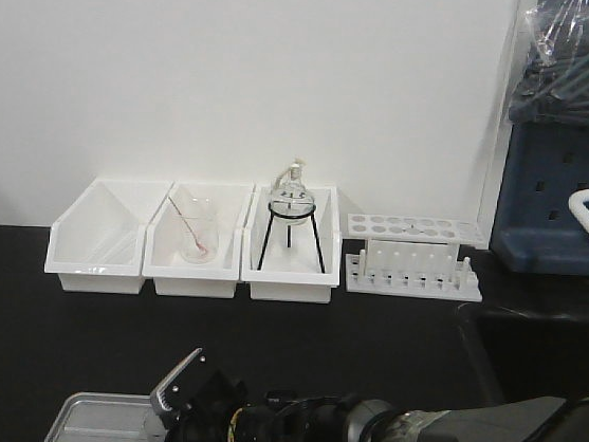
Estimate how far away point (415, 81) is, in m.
0.897
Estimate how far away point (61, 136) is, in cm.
100.2
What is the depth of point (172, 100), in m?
0.945
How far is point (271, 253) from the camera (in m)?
0.974
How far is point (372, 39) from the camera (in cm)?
87.6
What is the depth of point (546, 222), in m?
0.957
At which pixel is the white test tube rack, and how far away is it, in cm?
(402, 255), 90.0 cm
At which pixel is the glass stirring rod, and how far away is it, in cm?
(200, 245), 96.6 cm
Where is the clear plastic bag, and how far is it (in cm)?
(565, 77), 79.0 cm
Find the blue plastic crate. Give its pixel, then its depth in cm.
(558, 146), 89.3 cm
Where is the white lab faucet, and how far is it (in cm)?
(578, 199), 77.2 cm
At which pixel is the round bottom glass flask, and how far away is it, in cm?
(292, 203), 90.4 cm
